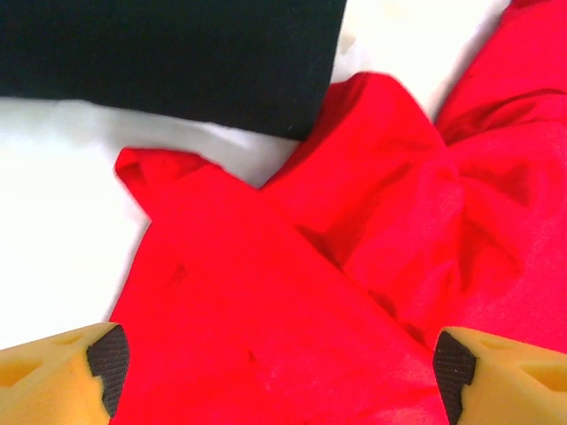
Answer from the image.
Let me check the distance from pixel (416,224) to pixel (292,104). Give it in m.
about 0.081 m

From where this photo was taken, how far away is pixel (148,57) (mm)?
about 116 mm

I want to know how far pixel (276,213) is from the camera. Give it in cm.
about 15.8 cm

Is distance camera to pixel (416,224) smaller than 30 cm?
yes

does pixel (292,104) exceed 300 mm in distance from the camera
no

